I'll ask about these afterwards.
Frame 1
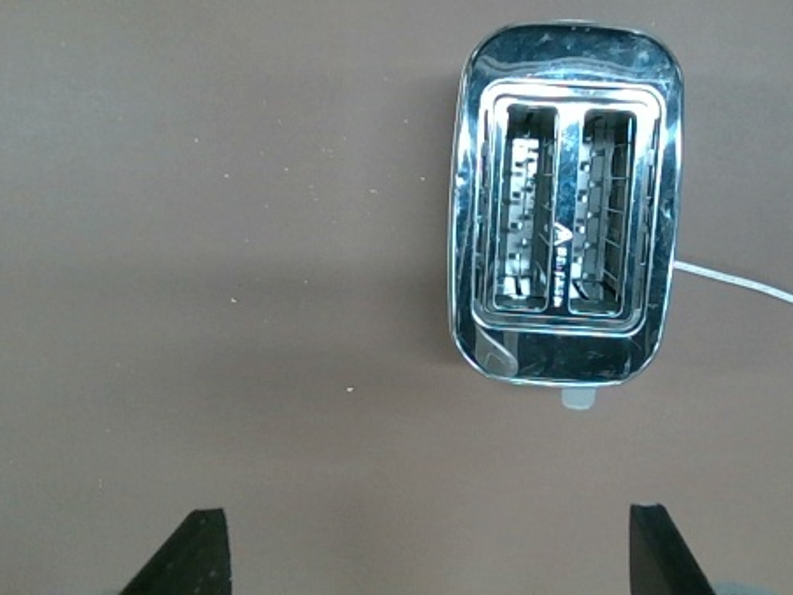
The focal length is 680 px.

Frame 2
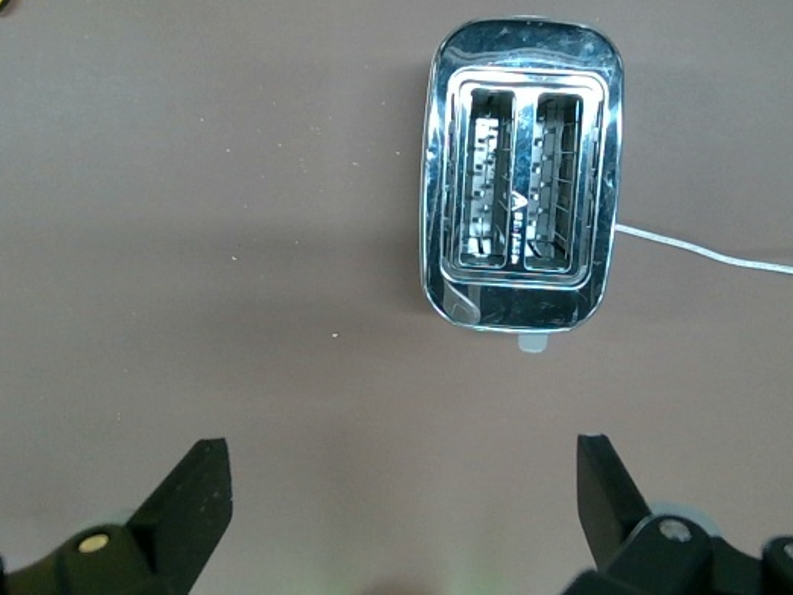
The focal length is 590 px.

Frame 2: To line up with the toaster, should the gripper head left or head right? Right
